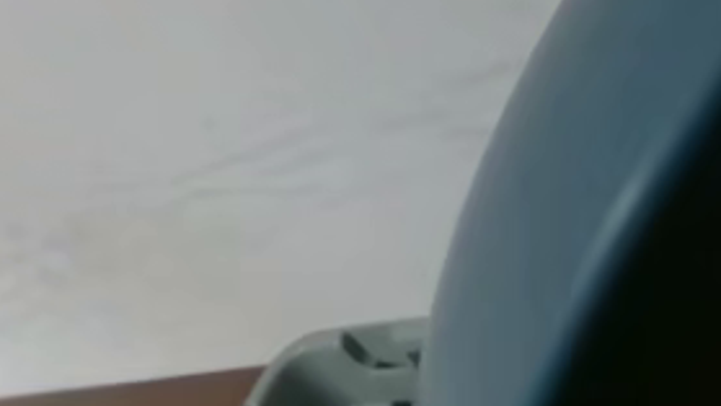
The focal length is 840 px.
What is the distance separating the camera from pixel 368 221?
43.9 centimetres

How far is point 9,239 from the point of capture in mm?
612

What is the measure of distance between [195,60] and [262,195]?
0.087 meters

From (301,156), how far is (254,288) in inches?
5.15

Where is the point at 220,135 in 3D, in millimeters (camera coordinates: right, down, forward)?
(-72, -35, 440)

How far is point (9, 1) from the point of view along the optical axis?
1.425 feet

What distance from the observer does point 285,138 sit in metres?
0.422

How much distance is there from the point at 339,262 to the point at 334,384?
0.350ft

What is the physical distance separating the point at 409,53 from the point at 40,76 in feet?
0.739

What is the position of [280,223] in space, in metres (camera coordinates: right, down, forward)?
(-0.044, 0.011, 0.471)

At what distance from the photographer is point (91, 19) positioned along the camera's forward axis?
0.419 meters

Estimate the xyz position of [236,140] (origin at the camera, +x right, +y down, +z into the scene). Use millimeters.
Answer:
(-63, -32, 438)

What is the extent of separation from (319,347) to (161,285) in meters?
0.228

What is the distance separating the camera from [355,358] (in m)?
0.367

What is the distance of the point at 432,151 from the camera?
38.8 centimetres

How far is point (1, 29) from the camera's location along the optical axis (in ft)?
1.480

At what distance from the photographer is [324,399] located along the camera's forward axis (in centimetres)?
38.1
